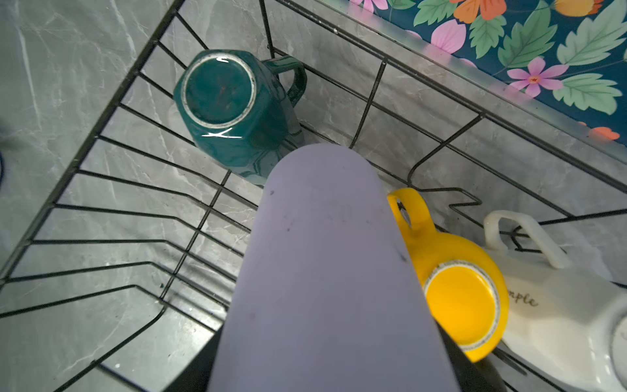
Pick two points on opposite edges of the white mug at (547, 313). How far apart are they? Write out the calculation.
True size ≈ 7.6 cm
Endpoints: (516, 353), (582, 270)
Size in the image = √((582 - 516)² + (353 - 270)²) = 106 px
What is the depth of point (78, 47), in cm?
27.8
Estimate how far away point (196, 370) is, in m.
0.069
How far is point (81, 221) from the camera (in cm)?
25.7
